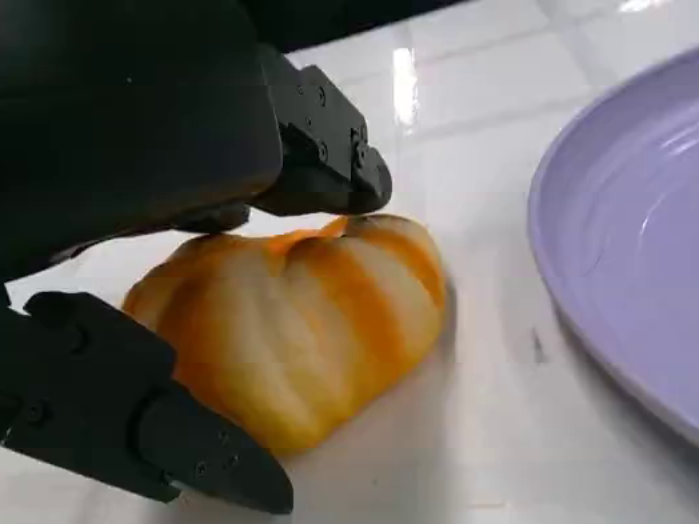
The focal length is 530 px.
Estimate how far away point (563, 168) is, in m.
0.160
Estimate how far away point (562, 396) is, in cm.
13.7
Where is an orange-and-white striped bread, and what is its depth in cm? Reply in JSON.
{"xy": [296, 327], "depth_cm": 13.4}
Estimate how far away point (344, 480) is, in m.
0.141
